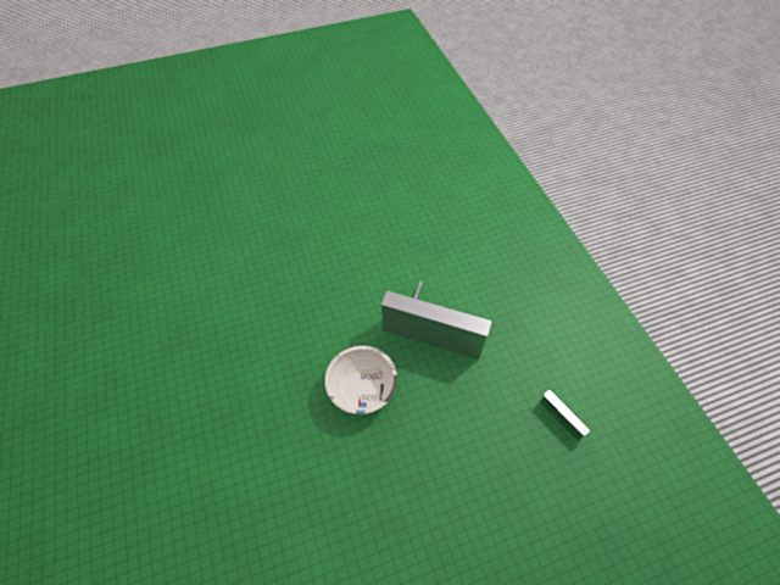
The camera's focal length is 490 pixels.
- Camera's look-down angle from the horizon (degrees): 57
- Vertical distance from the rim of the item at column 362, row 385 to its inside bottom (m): 0.033
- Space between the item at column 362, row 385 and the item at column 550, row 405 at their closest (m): 0.189
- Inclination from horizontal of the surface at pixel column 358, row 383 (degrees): 0
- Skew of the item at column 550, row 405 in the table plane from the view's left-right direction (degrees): 52
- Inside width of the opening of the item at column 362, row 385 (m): 0.083
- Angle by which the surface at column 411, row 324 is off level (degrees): 90
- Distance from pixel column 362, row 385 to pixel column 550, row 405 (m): 0.245
